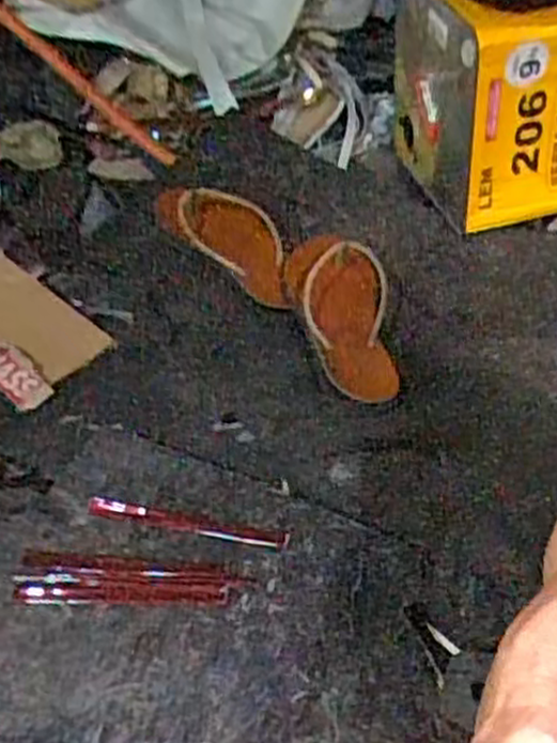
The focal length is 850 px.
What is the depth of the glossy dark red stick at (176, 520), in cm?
61.2
